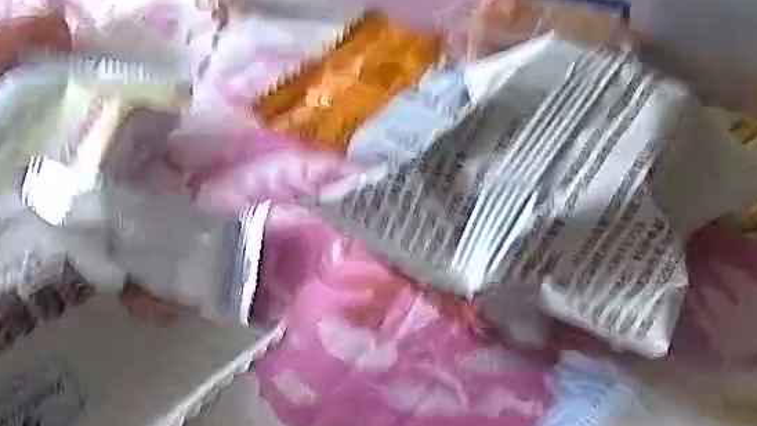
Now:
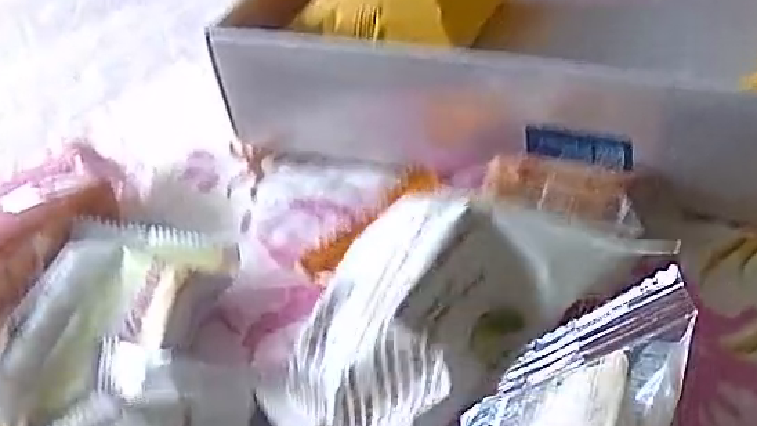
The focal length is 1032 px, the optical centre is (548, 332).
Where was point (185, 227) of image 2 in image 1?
[138, 63]
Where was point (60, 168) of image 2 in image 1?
out of view
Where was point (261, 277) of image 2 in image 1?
[214, 121]
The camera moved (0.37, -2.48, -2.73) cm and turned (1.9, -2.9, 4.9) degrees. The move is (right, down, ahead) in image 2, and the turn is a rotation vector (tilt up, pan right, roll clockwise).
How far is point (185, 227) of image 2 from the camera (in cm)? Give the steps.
Same point in image 1: (138, 63)
Lens distortion: too large to triangulate
Depth ≈ 32.1 cm
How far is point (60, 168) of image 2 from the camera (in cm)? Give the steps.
Same point in image 1: out of view, so can't triangulate
Depth ≈ 31.0 cm
